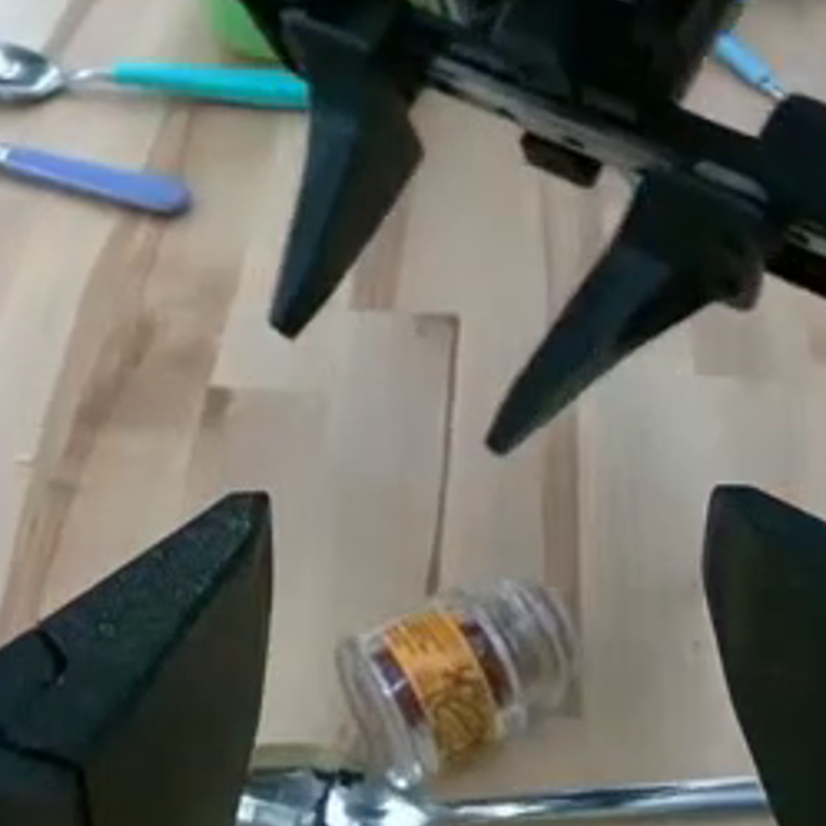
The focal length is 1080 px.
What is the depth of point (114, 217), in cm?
44.9
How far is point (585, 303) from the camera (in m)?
0.24
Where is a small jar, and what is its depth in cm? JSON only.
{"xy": [462, 668], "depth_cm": 27.5}
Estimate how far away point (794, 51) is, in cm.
53.5
